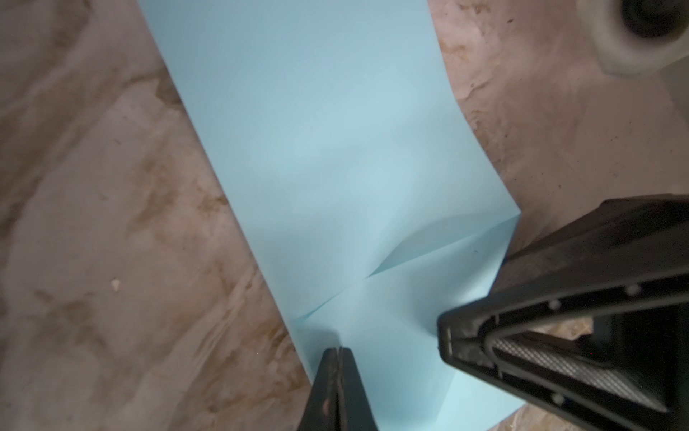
From the lens, the surface at (250, 327) is about 8.8 cm away.
Along the camera's viewing axis, the surface at (440, 322) is 8.2 cm out.
Seen from the camera, the surface at (321, 33) lies at a depth of 8.7 cm.
Along the camera's viewing axis, the surface at (298, 75) is 8.6 cm out.
The estimated depth of the surface at (378, 27) from the camera is 9.2 cm.
The distance separating the surface at (440, 322) and the surface at (298, 75) is roughly 9.4 cm.
